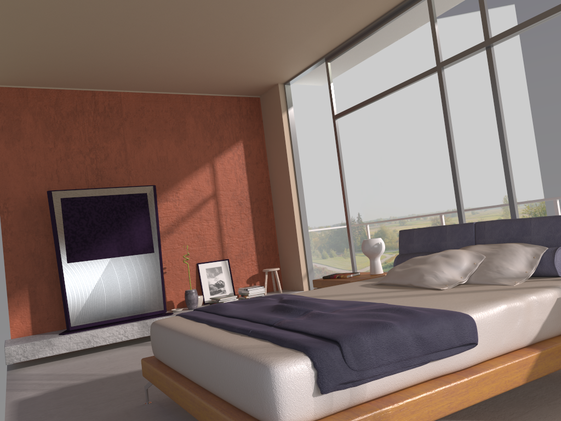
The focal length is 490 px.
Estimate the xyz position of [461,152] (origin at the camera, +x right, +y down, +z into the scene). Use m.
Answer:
(8.36, -2.68, 22.49)

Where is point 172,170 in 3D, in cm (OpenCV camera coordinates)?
(-145, -54, 649)

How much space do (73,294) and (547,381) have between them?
179 inches

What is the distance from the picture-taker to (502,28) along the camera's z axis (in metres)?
22.3

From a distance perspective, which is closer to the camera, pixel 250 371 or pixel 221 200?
pixel 250 371

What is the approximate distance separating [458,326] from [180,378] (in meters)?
1.52

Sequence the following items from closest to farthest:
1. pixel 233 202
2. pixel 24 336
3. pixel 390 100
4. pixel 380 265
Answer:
pixel 380 265, pixel 24 336, pixel 233 202, pixel 390 100

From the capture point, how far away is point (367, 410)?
1.89 metres

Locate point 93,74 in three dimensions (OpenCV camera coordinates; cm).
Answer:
(-217, -157, 563)

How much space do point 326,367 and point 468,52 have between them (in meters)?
3.33

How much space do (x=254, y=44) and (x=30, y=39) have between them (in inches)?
87.2

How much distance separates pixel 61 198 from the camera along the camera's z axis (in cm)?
543

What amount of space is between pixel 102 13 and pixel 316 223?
64.7 ft

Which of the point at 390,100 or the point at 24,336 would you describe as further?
the point at 390,100

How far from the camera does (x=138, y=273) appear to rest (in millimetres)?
5685

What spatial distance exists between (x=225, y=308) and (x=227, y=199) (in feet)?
12.4

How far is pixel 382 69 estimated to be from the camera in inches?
916

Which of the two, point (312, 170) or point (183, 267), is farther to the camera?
point (312, 170)

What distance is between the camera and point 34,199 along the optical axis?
5657mm

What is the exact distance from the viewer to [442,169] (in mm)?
22599

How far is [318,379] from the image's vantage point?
183 centimetres

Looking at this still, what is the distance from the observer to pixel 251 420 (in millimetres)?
1946

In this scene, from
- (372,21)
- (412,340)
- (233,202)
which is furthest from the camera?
(233,202)
